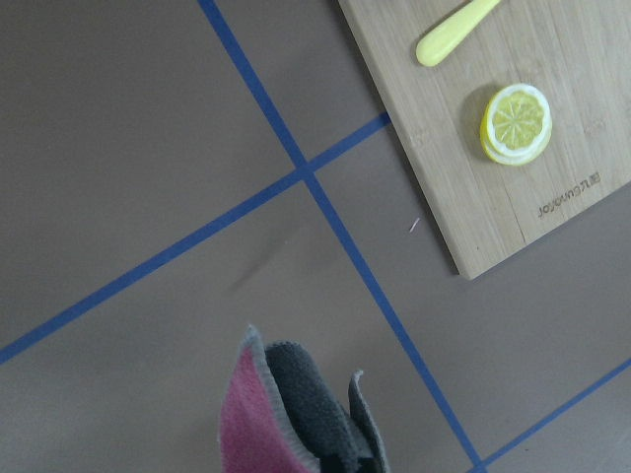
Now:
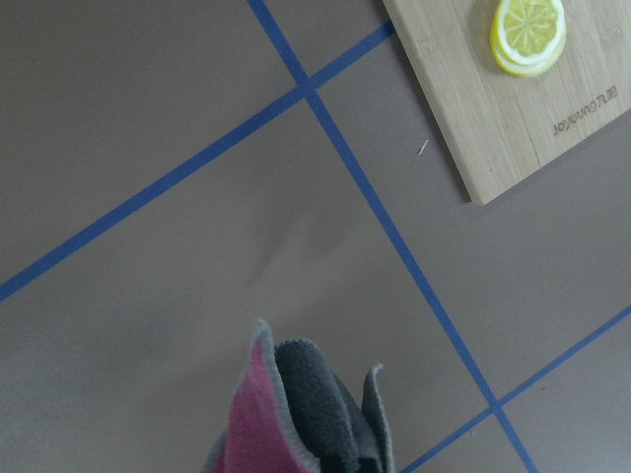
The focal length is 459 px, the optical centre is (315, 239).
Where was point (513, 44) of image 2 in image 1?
[501, 139]
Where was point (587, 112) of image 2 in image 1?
[570, 196]
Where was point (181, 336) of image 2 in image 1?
[177, 398]
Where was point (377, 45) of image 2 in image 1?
[373, 134]
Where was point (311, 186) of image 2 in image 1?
[306, 260]
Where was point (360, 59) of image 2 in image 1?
[357, 146]
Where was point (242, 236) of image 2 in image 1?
[239, 305]
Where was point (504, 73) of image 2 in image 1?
[492, 162]
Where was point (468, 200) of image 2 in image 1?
[457, 274]
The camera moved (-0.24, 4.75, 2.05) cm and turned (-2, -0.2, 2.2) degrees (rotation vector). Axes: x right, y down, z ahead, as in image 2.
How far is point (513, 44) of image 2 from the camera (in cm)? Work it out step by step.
Same point in image 1: (501, 139)
Lens distortion: small
Without the rotation = (501, 139) rotated by (2, 0.2, -2.2) degrees = (500, 115)
Disparity in y = 115 - 44 = 71 px
Pixels from centre = 115 - 239 = -124 px
Depth = (focal length * move down - pixels from centre * move ahead) / disparity = (459 * 4.75 - (-124) * 2.05) / 71 = (2180.25 - (-254.2)) / 71 = 2434.45 / 71 = 34.3 cm
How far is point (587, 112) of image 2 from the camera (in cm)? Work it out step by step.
Same point in image 1: (570, 196)
Lens distortion: small
Without the rotation = (570, 196) rotated by (2, 0.2, -2.2) degrees = (571, 170)
Disparity in y = 170 - 112 = 58 px
Pixels from centre = 170 - 239 = -69 px
Depth = (focal length * move down - pixels from centre * move ahead) / disparity = (459 * 4.75 - (-69) * 2.05) / 58 = (2180.25 - (-141.45)) / 58 = 2321.7 / 58 = 40.0 cm
